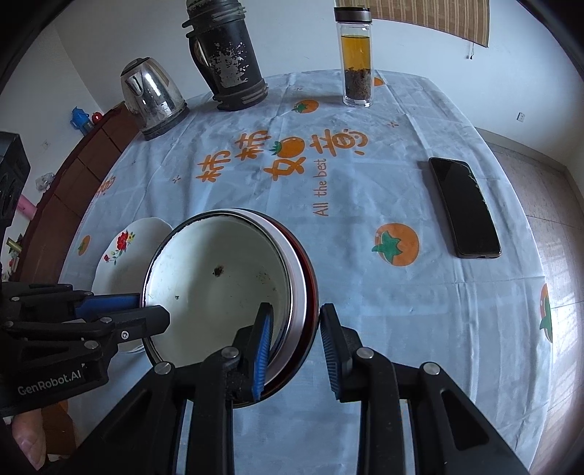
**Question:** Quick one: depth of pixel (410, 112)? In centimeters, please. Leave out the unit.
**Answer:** 34

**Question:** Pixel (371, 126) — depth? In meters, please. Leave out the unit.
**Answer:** 0.33

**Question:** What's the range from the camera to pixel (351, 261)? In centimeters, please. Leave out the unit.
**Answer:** 23

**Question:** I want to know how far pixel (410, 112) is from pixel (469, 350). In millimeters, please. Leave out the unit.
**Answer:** 422

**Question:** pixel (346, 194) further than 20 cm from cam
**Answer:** Yes.

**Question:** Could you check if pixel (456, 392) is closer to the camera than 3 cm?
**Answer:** No.

